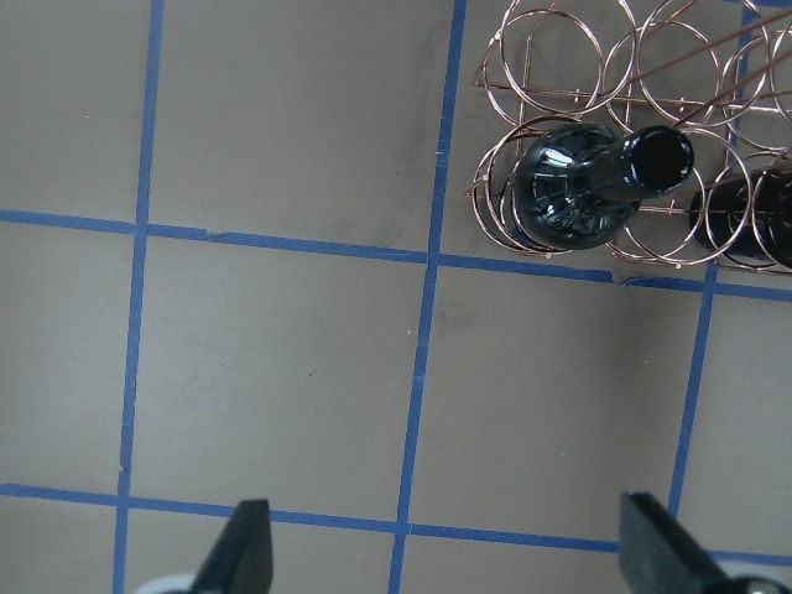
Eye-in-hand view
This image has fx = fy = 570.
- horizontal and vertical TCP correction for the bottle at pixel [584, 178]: 0.078 metres right / 0.105 metres up
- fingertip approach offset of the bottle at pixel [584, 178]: 0.128 metres
